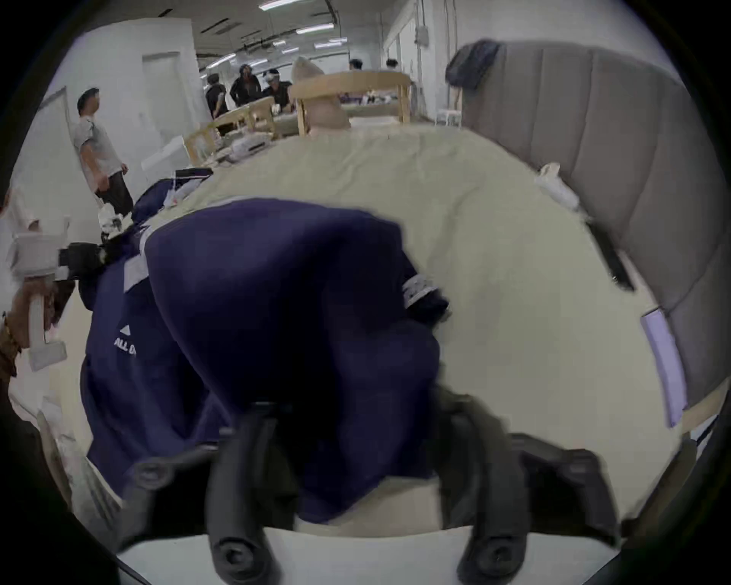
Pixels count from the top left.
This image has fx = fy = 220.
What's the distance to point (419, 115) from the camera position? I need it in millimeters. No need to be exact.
It's about 791 mm away.
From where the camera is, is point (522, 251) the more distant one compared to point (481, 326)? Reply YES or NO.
YES
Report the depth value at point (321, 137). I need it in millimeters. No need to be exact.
The depth is 560 mm.
